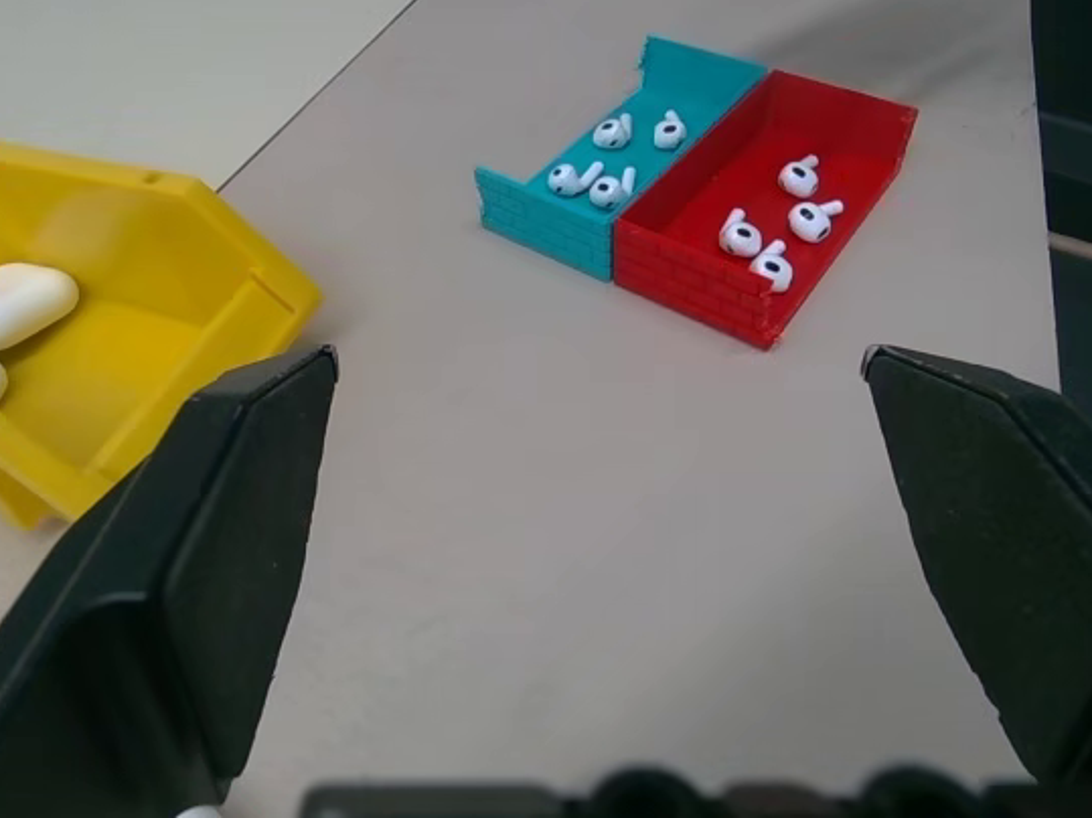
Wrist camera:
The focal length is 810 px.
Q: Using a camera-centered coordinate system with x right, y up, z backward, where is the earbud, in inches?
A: (4.5, 1.8, -12.5)
